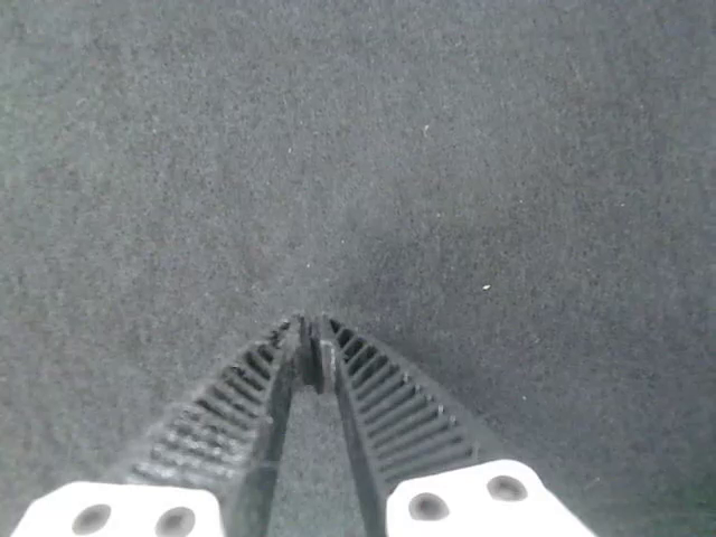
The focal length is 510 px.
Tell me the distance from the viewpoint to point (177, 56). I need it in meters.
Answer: ~0.146 meters
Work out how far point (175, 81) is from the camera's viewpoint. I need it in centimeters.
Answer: ~14.6 centimeters
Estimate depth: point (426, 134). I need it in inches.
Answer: ~5.6 inches
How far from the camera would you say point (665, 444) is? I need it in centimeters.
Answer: ~13.9 centimeters
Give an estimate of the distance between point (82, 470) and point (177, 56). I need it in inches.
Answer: ~4.8 inches
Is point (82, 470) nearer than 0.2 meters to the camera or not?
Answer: Yes
